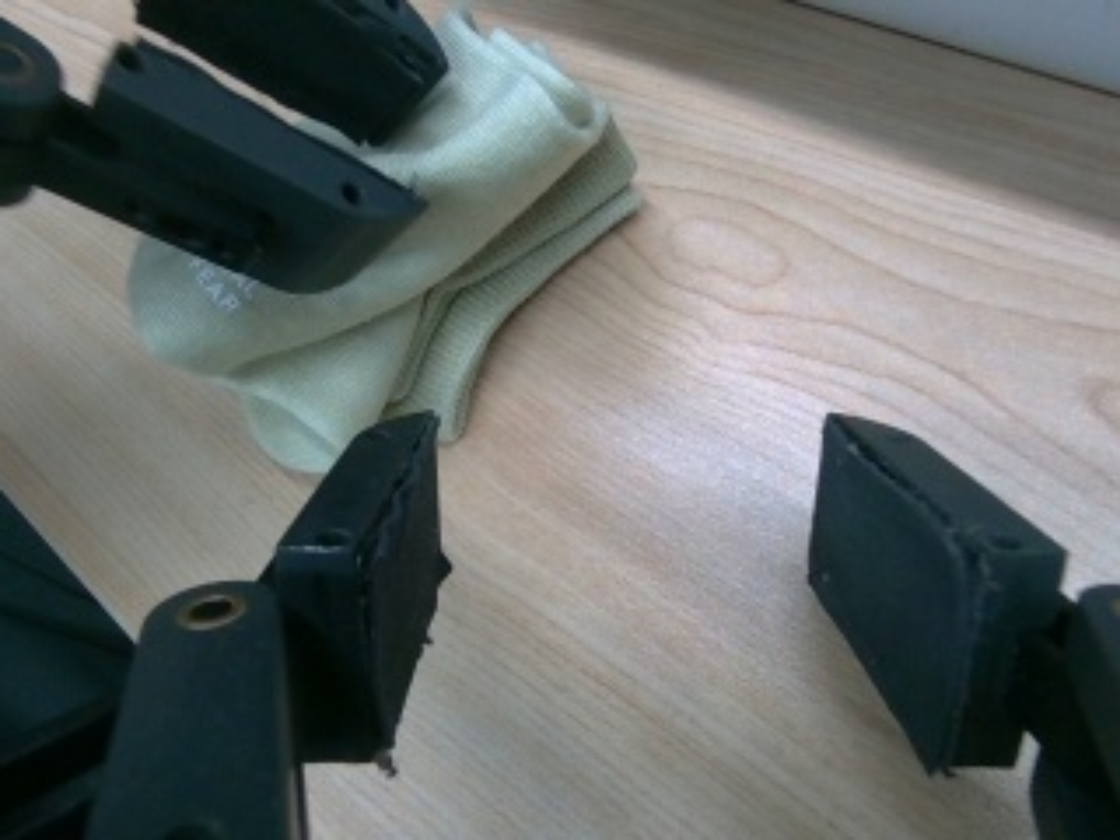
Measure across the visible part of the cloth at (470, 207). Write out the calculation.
Real size ≈ 7.4 cm
Edge pixels: (235, 389), (604, 105)
Size in pixels = √((604 − 235)² + (389 − 105)²) = 466 px
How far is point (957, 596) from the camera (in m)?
0.068
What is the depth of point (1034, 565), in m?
0.064
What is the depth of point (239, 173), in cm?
7.7
